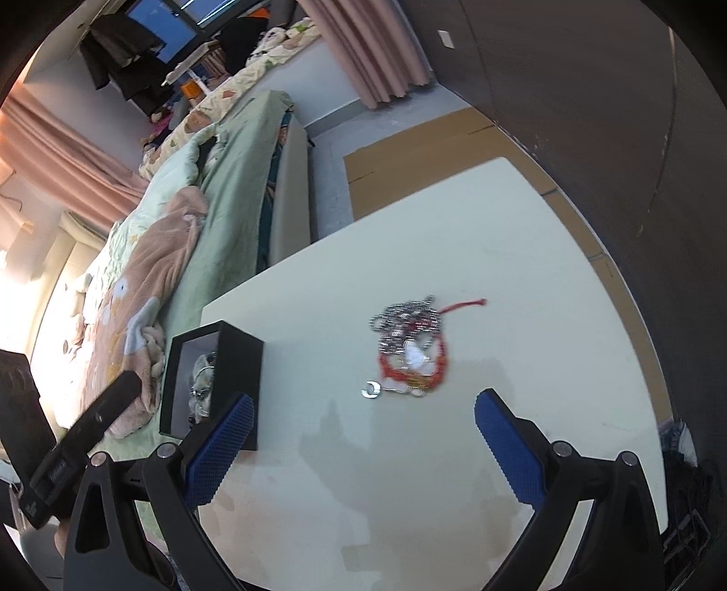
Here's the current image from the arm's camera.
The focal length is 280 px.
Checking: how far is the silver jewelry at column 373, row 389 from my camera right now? About 20.9 cm from the camera.
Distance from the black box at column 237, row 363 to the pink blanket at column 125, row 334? Close to 33.8 cm.
